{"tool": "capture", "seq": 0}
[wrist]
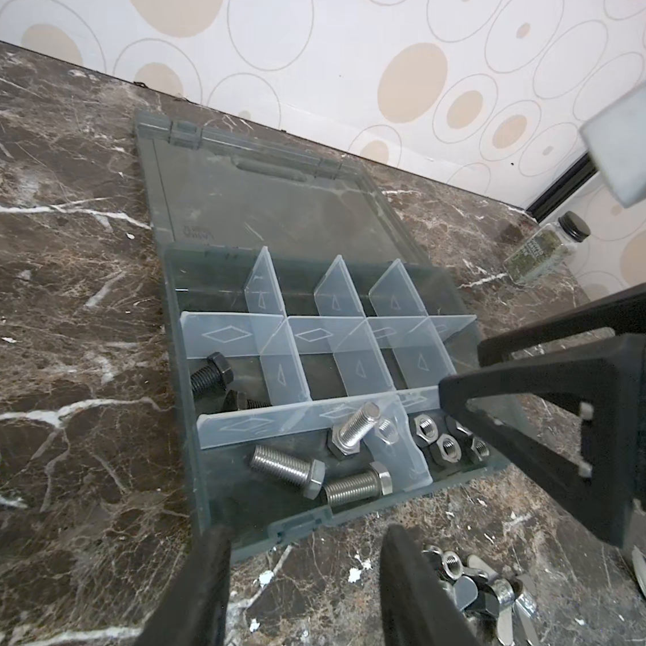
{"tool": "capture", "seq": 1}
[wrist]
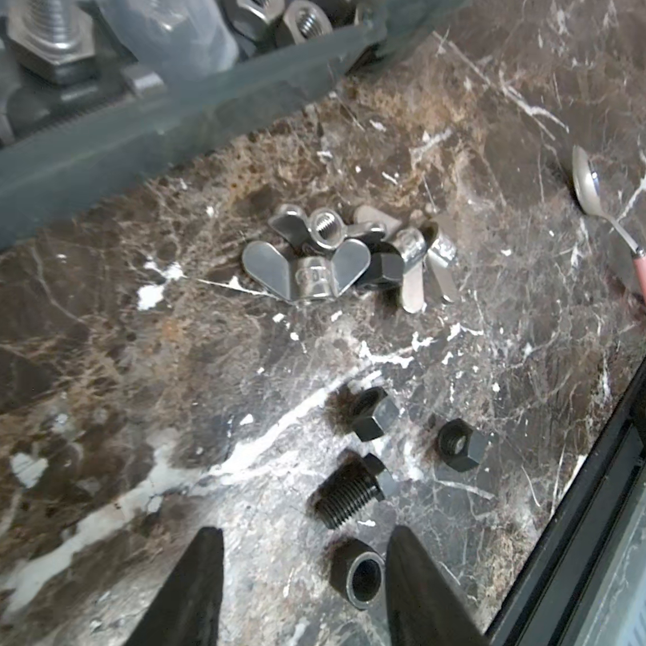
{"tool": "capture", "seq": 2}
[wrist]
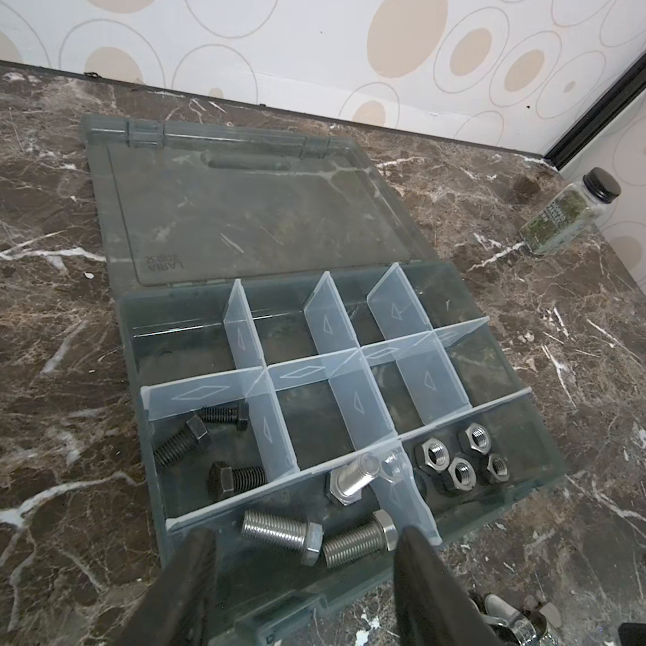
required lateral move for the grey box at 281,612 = Left
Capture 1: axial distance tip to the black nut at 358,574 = 0.040 m
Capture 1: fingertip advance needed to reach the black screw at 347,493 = 0.052 m
